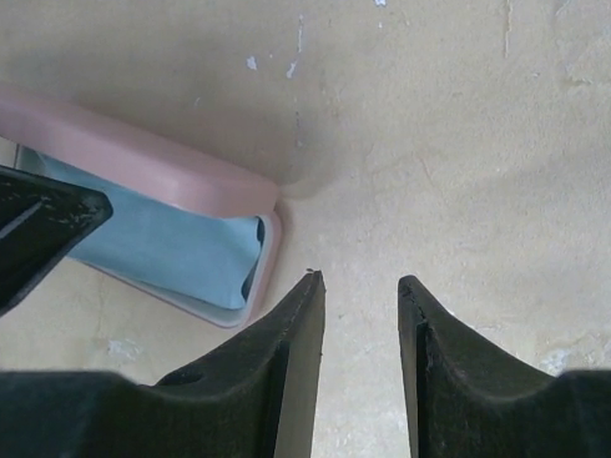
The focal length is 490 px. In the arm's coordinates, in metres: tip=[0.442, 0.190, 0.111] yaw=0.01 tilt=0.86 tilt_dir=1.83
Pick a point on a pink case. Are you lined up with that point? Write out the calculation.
Pink case: at (115, 150)
Spot straight below the gripper: (417, 257)
Gap right in the image ~ -0.098 m
Gap up in the image ~ 0.046 m
Image right, in the arm's axes = (cos(yaw), sin(yaw)) = (cos(0.01), sin(0.01)) = (1.000, 0.010)
Image up, in the arm's axes = (-sin(yaw), cos(yaw)) = (-0.010, 1.000)
Move = gap right * image right + gap up * image up = -0.098 * (1.000, 0.010) + 0.046 * (-0.010, 1.000) = (-0.098, 0.045) m
Goal = tip + move = (0.442, 0.190) + (-0.098, 0.045) = (0.344, 0.235) m
Distance to move = sqrt((-0.098)**2 + 0.045**2) = 0.108 m
Lined up (within 0.02 m)? 0.108 >= 0.02, so no
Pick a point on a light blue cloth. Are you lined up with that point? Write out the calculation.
Light blue cloth: at (162, 246)
Spot straight below the gripper: (417, 257)
Gap right in the image ~ -0.143 m
Gap up in the image ~ 0.003 m
Image right, in the arm's axes = (cos(yaw), sin(yaw)) = (cos(0.01), sin(0.01)) = (1.000, 0.010)
Image up, in the arm's axes = (-sin(yaw), cos(yaw)) = (-0.010, 1.000)
Move = gap right * image right + gap up * image up = -0.143 * (1.000, 0.010) + 0.003 * (-0.010, 1.000) = (-0.143, 0.002) m
Goal = tip + move = (0.442, 0.190) + (-0.143, 0.002) = (0.299, 0.192) m
Distance to move = sqrt((-0.143)**2 + 0.002**2) = 0.143 m
Lined up (within 0.02 m)? 0.143 >= 0.02, so no
